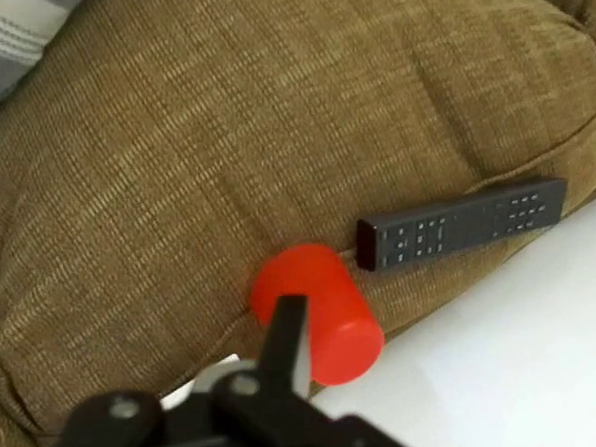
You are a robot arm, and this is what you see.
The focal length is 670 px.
Input: I'd like the distance from the camera to the dark remote near column 464, row 223. (Unit: m) Round it. Tell me briefly.
Output: Roughly 0.52 m.
Input: I'm curious how long the dark remote near column 464, row 223 is. (Unit: m) Round it. Tell me briefly.
Output: Maybe 0.19 m.
